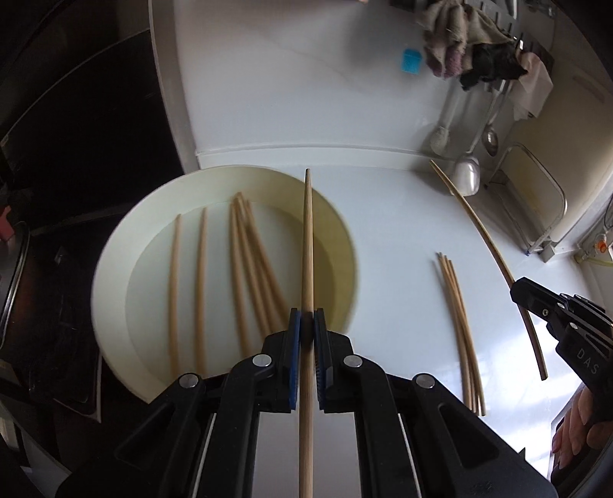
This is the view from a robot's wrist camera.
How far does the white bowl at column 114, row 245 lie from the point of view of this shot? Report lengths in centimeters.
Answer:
about 21.4cm
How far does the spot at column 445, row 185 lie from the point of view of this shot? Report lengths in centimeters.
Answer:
about 43.3cm
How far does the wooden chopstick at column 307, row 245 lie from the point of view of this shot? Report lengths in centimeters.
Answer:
about 15.4cm
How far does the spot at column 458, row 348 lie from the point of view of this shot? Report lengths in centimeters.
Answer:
about 24.2cm
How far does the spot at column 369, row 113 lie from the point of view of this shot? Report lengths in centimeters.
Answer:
about 35.2cm
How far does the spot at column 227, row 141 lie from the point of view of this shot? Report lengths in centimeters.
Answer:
about 37.0cm
